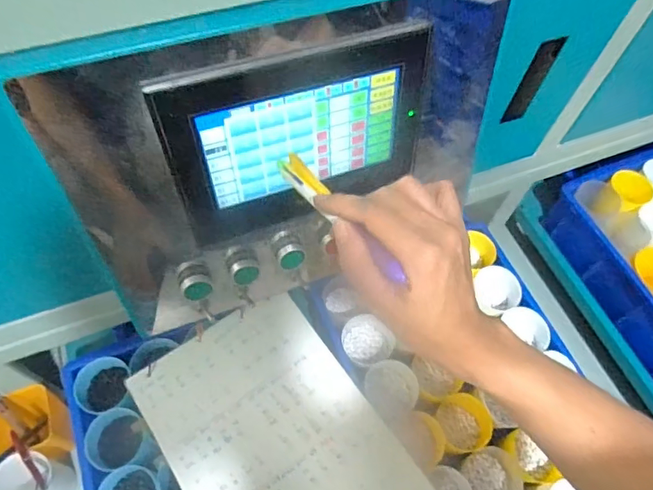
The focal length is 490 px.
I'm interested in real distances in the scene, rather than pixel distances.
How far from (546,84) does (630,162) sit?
0.39 metres

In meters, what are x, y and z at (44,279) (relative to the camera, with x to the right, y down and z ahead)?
(-0.273, 0.033, 0.476)

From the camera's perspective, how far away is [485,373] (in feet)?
1.03

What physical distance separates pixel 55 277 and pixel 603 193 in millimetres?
749

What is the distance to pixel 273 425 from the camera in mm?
538

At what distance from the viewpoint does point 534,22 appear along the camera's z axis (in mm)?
418

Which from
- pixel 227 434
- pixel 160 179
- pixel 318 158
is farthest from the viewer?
pixel 227 434

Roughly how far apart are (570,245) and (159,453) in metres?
0.65

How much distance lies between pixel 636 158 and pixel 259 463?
29.53 inches

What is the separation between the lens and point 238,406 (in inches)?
21.36

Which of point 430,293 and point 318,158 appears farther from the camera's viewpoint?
point 318,158

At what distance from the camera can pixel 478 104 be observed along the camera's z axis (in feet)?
1.42

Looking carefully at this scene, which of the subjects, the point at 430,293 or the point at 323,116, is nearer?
the point at 430,293

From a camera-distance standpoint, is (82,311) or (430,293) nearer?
(430,293)

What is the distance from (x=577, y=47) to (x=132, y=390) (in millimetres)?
589

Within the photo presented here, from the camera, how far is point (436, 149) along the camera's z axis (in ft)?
1.47

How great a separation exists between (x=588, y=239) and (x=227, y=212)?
59.5 cm

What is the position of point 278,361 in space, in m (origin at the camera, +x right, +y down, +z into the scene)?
(-0.056, 0.135, 0.571)

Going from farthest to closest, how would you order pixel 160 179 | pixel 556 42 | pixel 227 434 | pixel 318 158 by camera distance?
pixel 227 434 → pixel 556 42 → pixel 318 158 → pixel 160 179

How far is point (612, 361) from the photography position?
732 millimetres

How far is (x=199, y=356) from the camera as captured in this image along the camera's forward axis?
1.839 feet

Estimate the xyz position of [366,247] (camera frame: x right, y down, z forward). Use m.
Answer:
(0.025, 0.002, 0.307)

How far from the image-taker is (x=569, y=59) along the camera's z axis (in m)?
0.50
